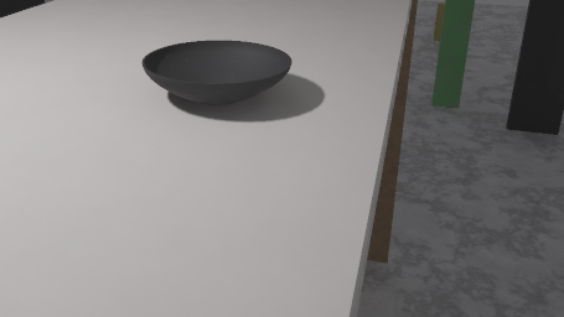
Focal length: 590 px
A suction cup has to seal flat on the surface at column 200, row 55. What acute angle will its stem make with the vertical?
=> 46°
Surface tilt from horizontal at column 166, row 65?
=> 43°
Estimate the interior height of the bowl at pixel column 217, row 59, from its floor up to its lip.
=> 3.5 cm
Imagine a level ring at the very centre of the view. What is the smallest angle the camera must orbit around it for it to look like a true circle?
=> 64°
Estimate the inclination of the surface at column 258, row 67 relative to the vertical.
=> 53°
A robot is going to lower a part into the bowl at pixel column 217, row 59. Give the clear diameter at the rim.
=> 14.0 cm
